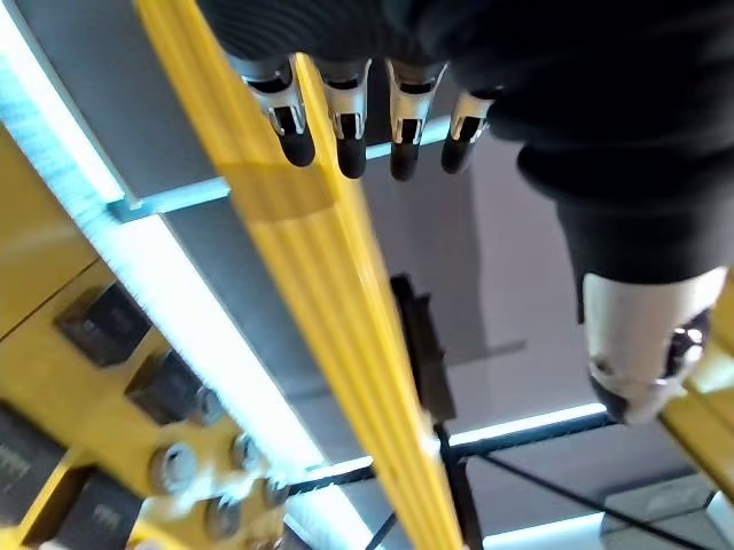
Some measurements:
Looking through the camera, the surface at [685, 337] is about 87 mm away.
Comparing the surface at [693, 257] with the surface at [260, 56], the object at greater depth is the surface at [693, 257].
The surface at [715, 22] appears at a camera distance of 47 mm.
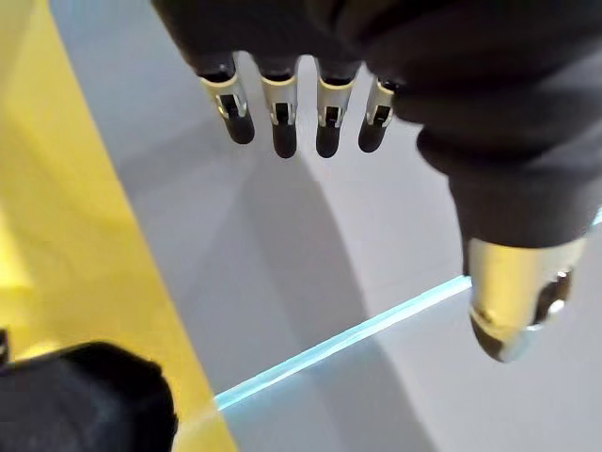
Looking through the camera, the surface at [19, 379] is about 108 mm away.
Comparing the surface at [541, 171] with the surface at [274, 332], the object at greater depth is the surface at [274, 332].
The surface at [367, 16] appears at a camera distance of 53 mm.
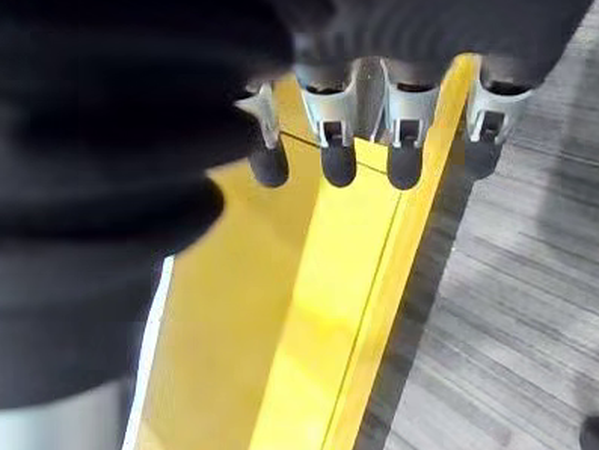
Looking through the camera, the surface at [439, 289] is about 692 mm away.
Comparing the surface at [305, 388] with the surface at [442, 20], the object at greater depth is the surface at [305, 388].
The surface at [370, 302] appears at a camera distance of 587 mm.
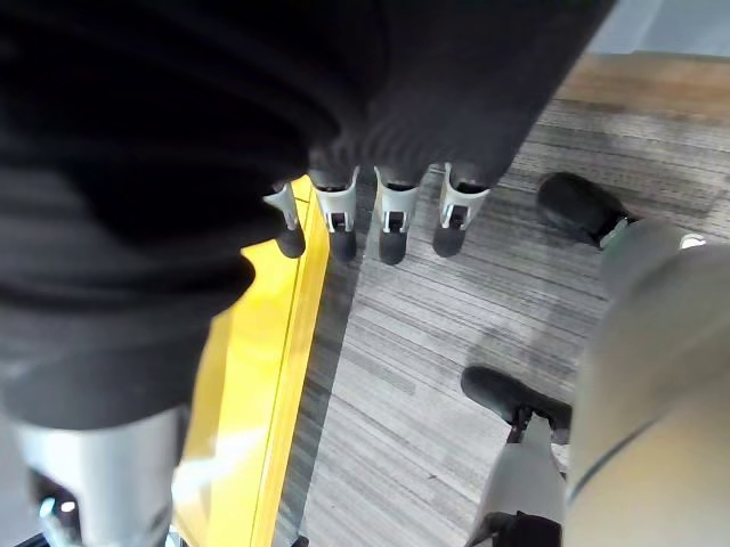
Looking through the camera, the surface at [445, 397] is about 648 mm away.
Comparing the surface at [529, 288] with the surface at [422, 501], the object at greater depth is the surface at [422, 501].
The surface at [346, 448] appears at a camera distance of 795 mm.
